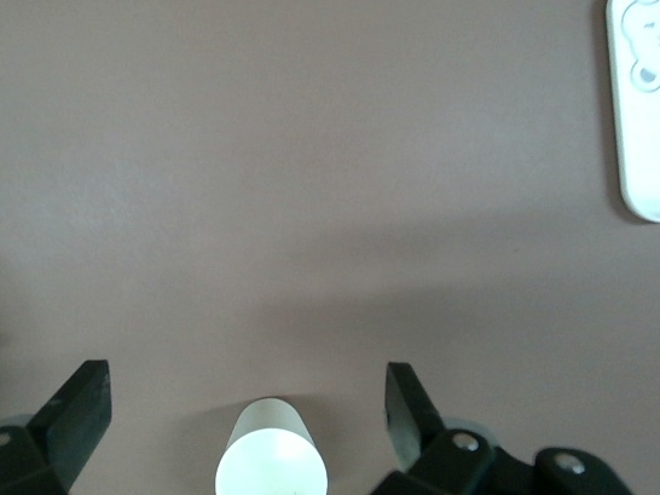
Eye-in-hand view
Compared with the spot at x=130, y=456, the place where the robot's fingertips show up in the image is higher.
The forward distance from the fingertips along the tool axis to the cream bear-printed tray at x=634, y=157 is 26.0 centimetres.
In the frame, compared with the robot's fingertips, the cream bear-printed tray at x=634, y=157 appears higher.
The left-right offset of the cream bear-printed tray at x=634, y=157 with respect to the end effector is 32.9 centimetres right.
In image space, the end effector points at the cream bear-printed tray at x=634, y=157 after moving up.
